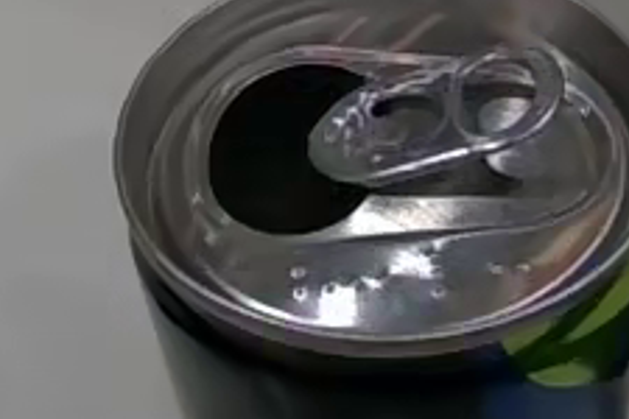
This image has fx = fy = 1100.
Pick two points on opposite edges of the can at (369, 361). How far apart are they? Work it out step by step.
Physical size ~ 4.7 cm
Edge pixels: (154, 323), (627, 408)
Apparent size = sqrt((627 - 154)**2 + (408 - 323)**2) = 481 px
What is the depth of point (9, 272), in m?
0.227
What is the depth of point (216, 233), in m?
0.097
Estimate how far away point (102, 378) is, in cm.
20.6
